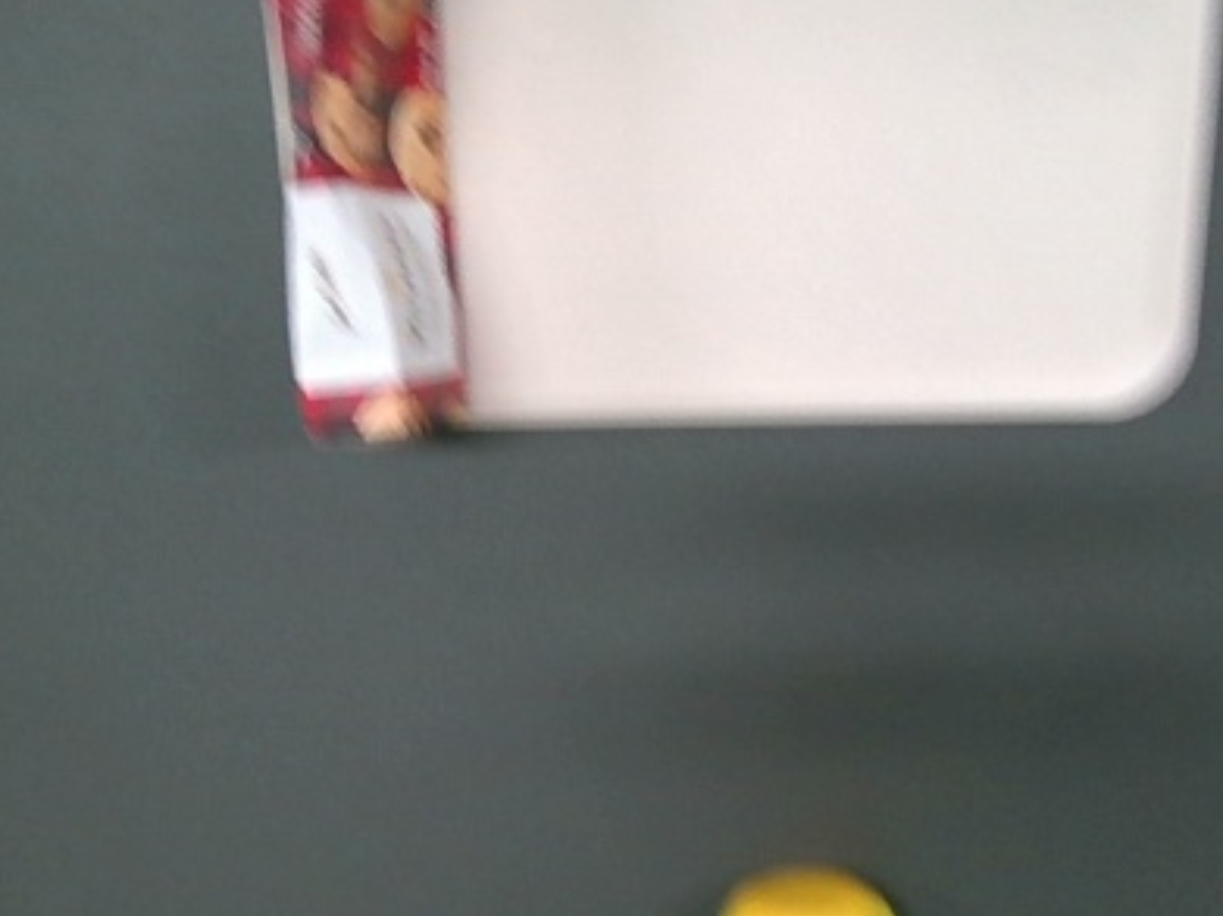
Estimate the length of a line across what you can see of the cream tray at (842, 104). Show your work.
Real size ≈ 30.9 cm
Edge pixels: (451, 109), (1212, 109)
Apparent size = 1212 - 451 = 761 px
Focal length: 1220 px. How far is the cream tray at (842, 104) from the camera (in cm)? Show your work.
Depth = focal length * real size / apparent size = 1220 * 30.9 / 761 = 49.5 cm
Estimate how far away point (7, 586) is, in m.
0.592
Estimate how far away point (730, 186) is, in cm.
50.8
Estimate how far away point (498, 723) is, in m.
0.586
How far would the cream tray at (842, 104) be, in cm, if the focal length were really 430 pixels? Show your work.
Depth = focal length * real size / apparent size = 430 * 30.9 / 761 = 17.5 cm
